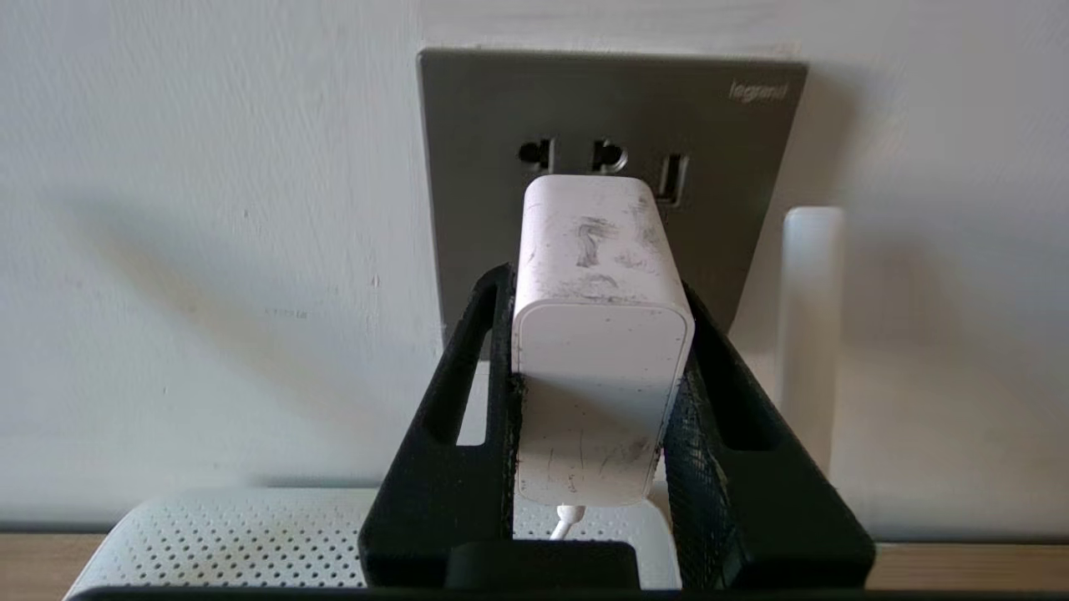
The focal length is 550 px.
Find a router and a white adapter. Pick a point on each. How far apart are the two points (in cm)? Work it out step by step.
Router: at (251, 535), depth: about 19.7 cm
White adapter: at (597, 334), depth: about 9.5 cm
Difference in the image plane: about 13.8 cm
Depth difference = 19.7 - 9.5 = 10.2 cm
Total distance = sqrt(difference in the image plane^2 + depth difference^2) = sqrt(13.8^2 + 10.2^2) = 17.2 cm
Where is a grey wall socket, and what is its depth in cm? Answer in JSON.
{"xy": [610, 109], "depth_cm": 13.0}
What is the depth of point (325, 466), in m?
0.216
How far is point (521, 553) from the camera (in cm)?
6.3
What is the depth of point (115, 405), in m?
0.198
